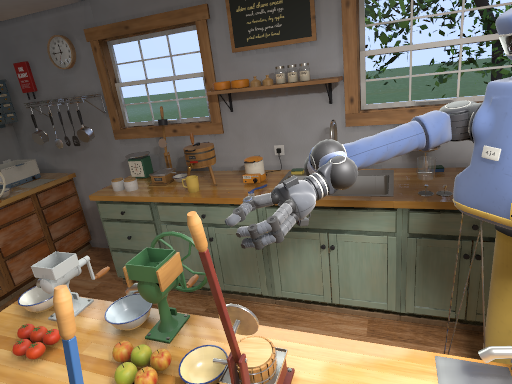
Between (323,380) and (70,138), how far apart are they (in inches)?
139.71

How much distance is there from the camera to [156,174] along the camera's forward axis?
2.941m

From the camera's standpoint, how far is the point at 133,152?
3432 millimetres

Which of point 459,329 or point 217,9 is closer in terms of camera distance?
point 459,329

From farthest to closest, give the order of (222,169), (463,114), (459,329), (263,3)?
1. (222,169)
2. (263,3)
3. (459,329)
4. (463,114)

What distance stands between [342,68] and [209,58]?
3.444 feet

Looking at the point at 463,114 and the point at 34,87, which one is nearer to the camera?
the point at 463,114

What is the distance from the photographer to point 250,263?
8.604ft

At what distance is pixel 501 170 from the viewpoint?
3.750 feet

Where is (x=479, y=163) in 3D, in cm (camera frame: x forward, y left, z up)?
(122.1, -77.8, 9.9)

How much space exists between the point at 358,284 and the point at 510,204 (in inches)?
53.99

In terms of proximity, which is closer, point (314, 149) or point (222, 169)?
point (314, 149)

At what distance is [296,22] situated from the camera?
2.492 metres

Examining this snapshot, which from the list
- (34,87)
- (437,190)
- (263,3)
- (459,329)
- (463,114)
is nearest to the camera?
(463,114)

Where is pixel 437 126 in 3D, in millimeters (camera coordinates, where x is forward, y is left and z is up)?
(1273, -659, 238)

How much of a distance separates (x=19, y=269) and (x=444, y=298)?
11.681 ft

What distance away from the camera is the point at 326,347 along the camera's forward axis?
1161 mm

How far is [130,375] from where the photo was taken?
3.577 ft

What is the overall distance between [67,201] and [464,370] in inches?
150.27

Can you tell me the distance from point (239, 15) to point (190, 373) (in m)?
2.411

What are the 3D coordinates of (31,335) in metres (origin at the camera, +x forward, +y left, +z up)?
(1.337, 0.855, -0.547)

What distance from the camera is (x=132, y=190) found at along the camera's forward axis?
2.894m

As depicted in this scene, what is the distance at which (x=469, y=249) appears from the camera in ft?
6.653
